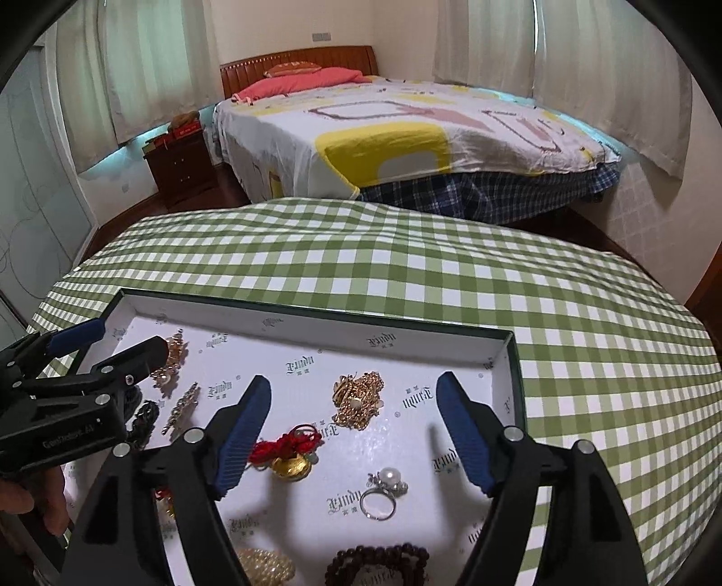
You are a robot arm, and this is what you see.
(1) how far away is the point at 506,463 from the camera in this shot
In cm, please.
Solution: 6.3 cm
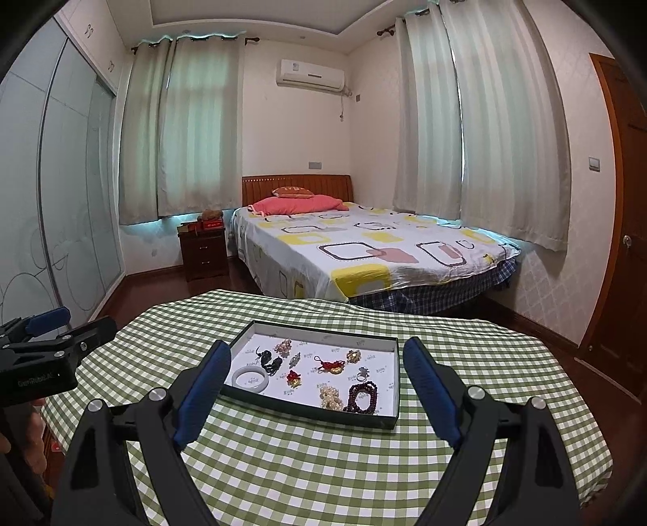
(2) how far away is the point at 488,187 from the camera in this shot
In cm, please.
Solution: 132.7 cm
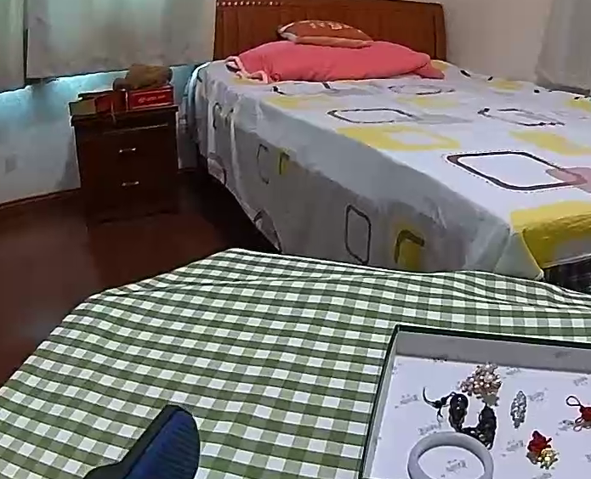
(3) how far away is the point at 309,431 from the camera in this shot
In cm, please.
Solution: 43.3 cm
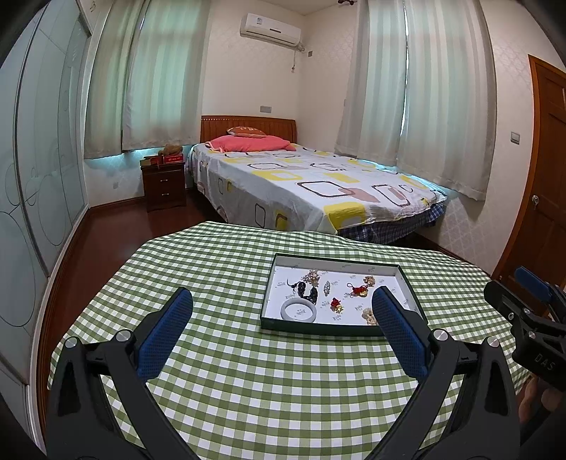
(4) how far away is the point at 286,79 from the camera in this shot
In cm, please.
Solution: 253.1 cm
